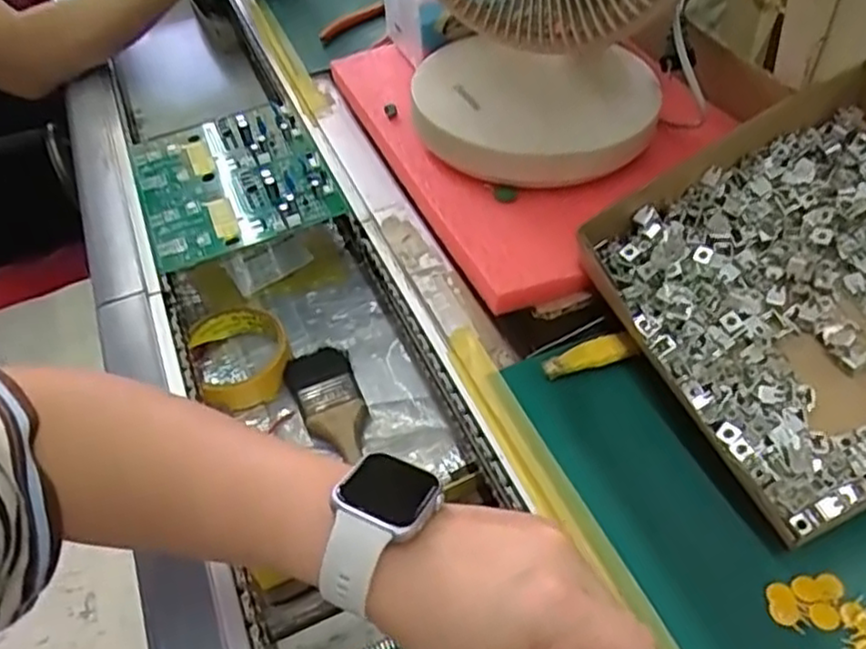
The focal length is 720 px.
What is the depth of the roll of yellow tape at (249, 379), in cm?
59.1
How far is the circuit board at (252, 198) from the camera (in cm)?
63.6
